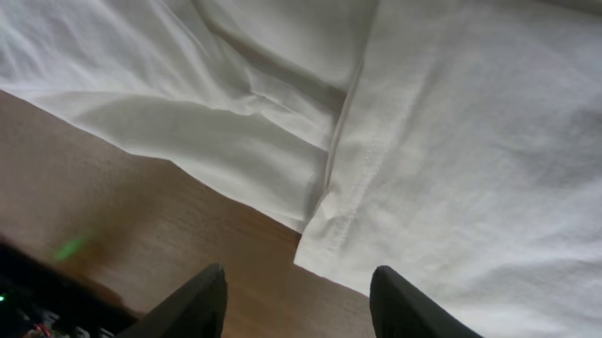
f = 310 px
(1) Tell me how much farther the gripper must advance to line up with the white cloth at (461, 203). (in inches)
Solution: 2 inches
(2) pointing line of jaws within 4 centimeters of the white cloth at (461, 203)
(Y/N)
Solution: N
